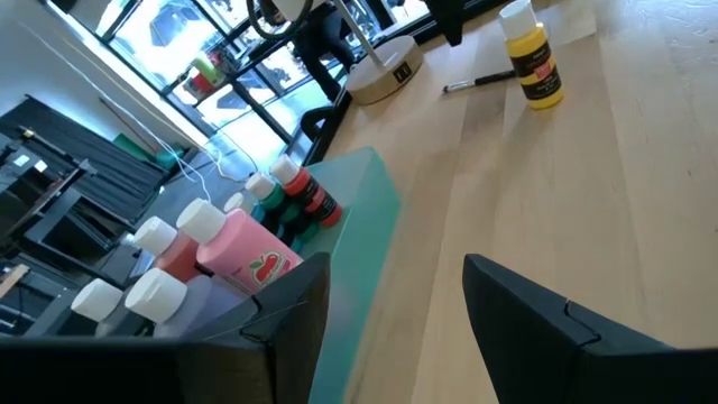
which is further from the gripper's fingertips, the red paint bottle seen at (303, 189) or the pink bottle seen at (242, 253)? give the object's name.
The red paint bottle
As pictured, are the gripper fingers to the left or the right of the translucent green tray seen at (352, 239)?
Right
